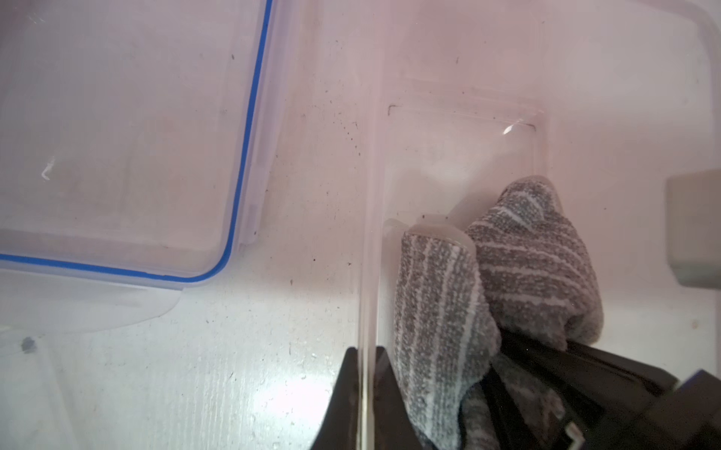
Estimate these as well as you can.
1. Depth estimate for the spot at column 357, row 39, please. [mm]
The camera sees the spot at column 357, row 39 at a depth of 160 mm.
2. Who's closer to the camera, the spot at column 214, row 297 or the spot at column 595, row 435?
Depth-wise, of the spot at column 214, row 297 and the spot at column 595, row 435, the nearer is the spot at column 595, row 435.
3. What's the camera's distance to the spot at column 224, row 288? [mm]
The z-distance from the camera to the spot at column 224, row 288 is 144 mm.
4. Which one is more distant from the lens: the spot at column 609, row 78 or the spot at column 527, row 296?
Between the spot at column 609, row 78 and the spot at column 527, row 296, the one lying at greater depth is the spot at column 609, row 78.
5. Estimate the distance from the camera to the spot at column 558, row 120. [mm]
Measured from the camera, the spot at column 558, row 120 is 185 mm away.
